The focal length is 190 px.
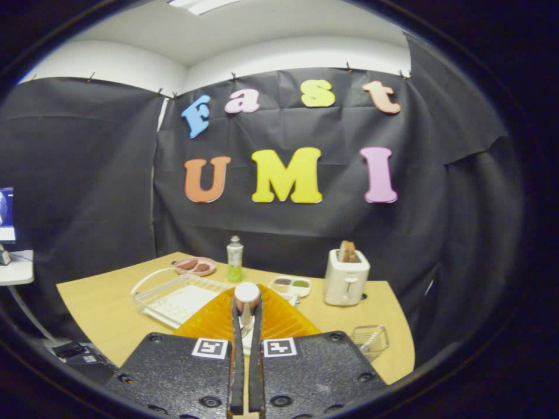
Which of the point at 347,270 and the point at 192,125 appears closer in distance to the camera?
the point at 347,270

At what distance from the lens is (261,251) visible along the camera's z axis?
3.057 ft

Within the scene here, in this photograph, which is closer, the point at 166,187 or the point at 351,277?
the point at 351,277

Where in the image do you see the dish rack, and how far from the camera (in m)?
[179, 296], 0.453 m

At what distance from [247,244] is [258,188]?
337 millimetres

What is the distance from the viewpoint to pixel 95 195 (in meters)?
0.614

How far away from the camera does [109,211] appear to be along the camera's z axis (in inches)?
28.01

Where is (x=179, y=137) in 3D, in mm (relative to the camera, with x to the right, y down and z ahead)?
(-641, -565, 1025)

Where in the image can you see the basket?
(370, 340)

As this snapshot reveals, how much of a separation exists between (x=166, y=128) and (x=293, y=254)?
122.0 centimetres

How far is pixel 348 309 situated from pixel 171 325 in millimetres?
515

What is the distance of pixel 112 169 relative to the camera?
0.706 meters

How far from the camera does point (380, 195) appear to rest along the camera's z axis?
830 millimetres

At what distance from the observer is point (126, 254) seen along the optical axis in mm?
808

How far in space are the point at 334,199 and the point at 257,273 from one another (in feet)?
1.748

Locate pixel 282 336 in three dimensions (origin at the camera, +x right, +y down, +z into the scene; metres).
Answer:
(0.005, 0.072, 0.073)

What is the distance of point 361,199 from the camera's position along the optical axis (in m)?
0.854

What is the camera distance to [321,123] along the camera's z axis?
2.960 feet

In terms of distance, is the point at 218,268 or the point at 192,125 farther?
the point at 192,125
